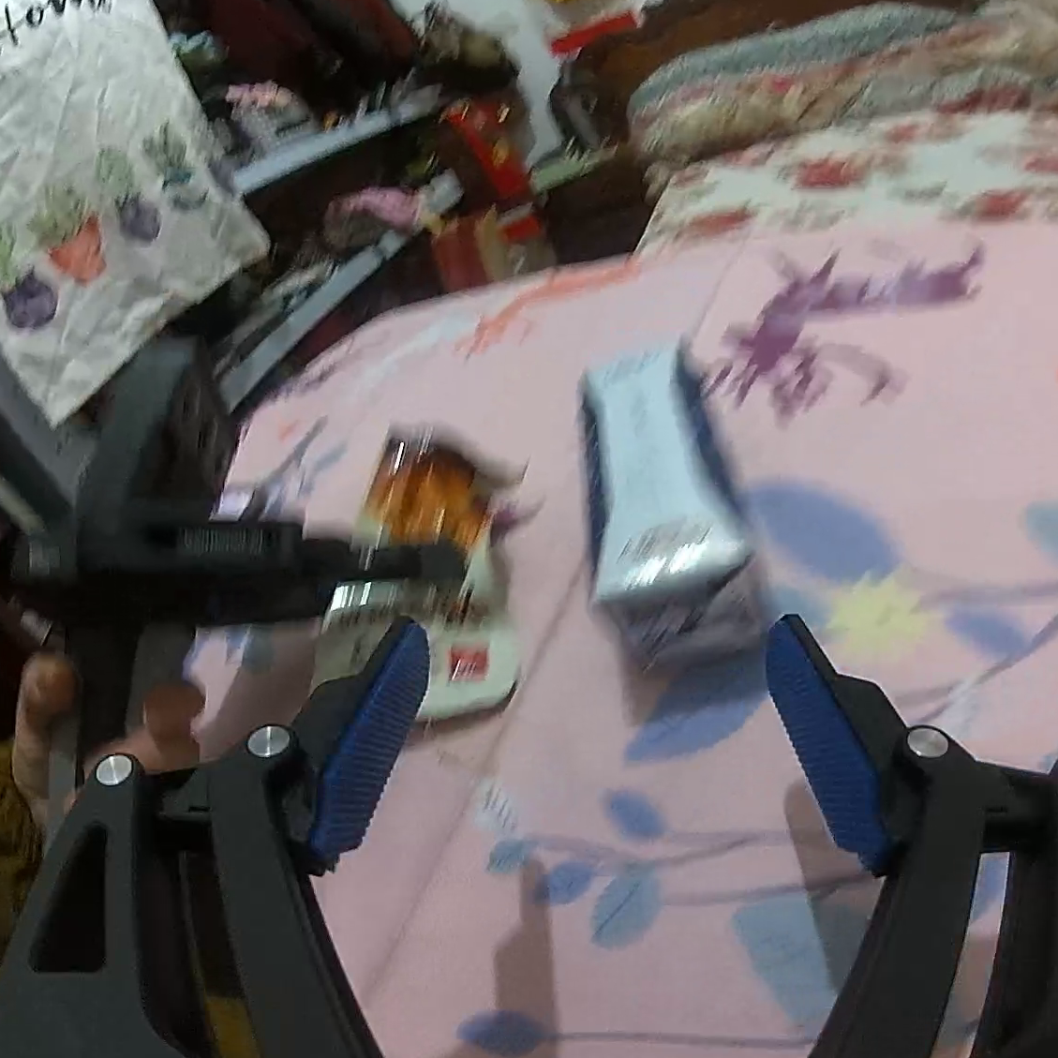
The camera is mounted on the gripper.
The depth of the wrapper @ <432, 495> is 9.5 inches.
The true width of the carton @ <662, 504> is 1.7 inches.
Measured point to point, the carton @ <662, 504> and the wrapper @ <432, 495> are 4.6 inches apart.
